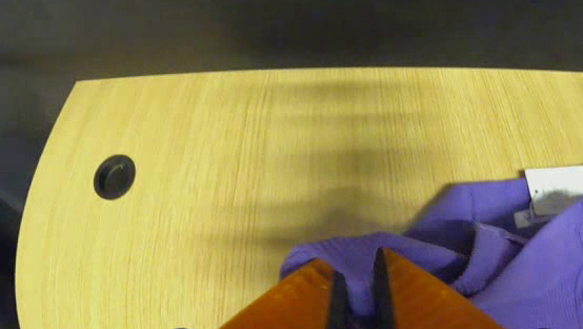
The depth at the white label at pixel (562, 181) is 231 millimeters.
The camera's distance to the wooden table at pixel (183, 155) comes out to 337 millimeters.
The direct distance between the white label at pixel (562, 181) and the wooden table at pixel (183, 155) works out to 368 millimeters.
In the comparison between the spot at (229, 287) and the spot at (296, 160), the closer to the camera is the spot at (229, 287).
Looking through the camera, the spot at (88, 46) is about 314 millimeters away.
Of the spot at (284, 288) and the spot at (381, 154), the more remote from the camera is the spot at (381, 154).
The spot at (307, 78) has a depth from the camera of 342 millimeters.
